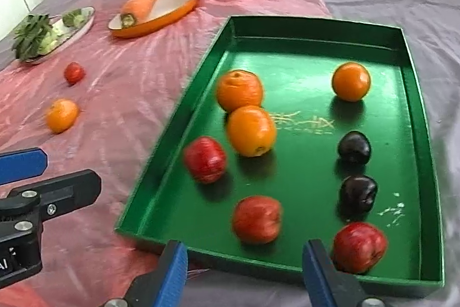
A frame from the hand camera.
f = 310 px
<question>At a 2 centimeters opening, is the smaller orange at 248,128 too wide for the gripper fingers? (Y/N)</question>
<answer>Y</answer>
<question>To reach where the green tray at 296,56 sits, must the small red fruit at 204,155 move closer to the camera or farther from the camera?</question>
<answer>farther</answer>
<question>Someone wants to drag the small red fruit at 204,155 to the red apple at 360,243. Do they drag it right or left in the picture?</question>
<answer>right</answer>
